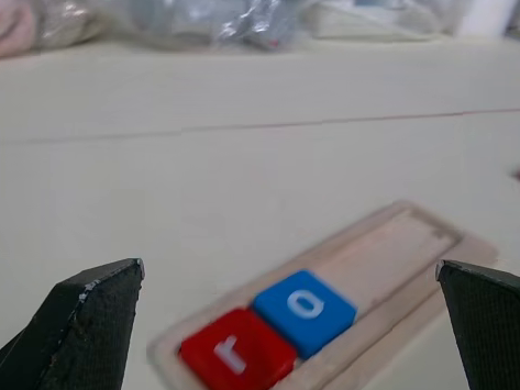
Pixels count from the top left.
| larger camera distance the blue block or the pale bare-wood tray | The pale bare-wood tray. |
